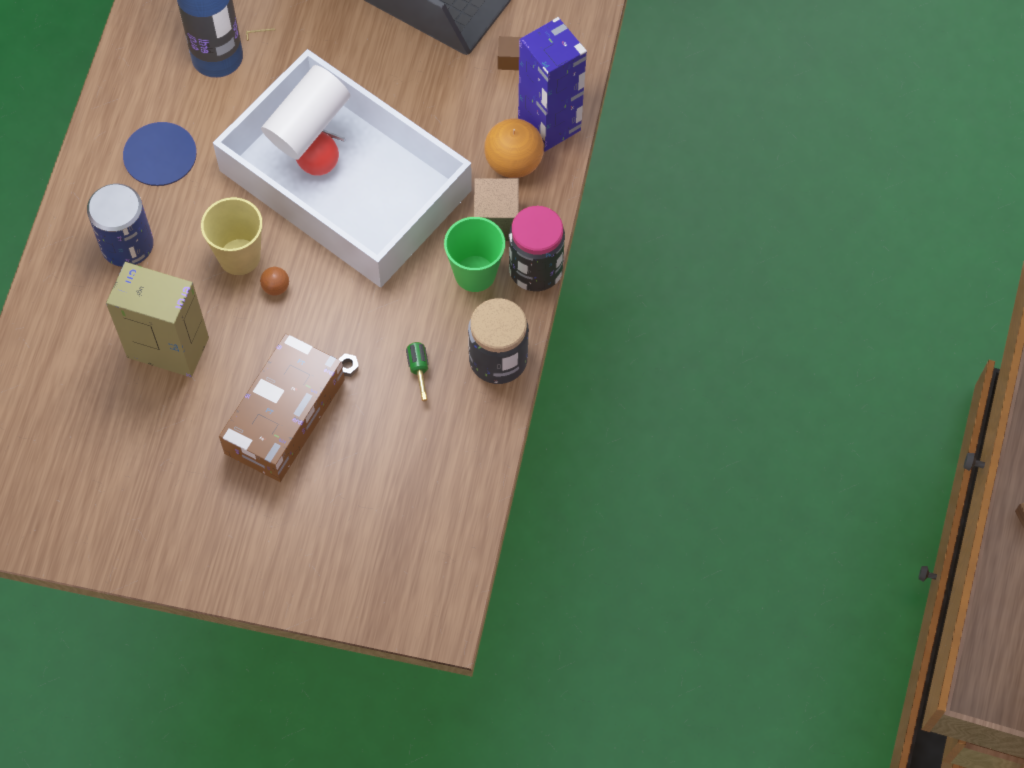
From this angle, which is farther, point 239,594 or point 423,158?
point 423,158

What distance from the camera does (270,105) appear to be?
9.178 feet

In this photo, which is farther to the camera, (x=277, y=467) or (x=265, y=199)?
(x=265, y=199)

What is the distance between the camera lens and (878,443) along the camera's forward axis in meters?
3.54

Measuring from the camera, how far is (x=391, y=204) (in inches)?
109.54

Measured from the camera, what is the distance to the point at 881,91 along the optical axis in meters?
3.85

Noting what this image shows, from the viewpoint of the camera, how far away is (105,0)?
3928mm

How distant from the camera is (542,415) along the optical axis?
355.6cm

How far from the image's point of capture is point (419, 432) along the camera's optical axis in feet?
8.66

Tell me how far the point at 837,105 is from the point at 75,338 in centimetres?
175.0

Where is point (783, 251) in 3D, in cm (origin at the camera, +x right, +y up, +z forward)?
(51.0, 24.9, 370.2)

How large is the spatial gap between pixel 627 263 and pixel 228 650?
1.03 metres

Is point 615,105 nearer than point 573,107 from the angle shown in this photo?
No

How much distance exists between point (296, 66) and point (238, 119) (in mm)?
117

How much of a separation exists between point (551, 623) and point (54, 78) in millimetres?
1468

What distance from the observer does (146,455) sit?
262.1 cm

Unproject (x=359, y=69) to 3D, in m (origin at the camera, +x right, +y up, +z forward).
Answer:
(-0.223, 0.460, 2.881)
